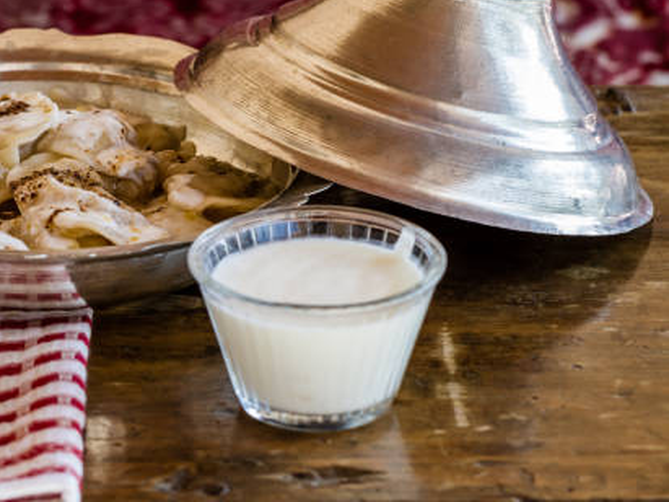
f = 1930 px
the glass cup at (316, 338)–the copper lid at (427, 93) distance: 13.6 centimeters.
the surface at (67, 215) camera depth: 69.9 centimeters.
the copper lid z-depth: 71.1 centimeters.
the surface at (46, 334) to the glass cup rim at (318, 214) straight line: 10.6 centimeters.
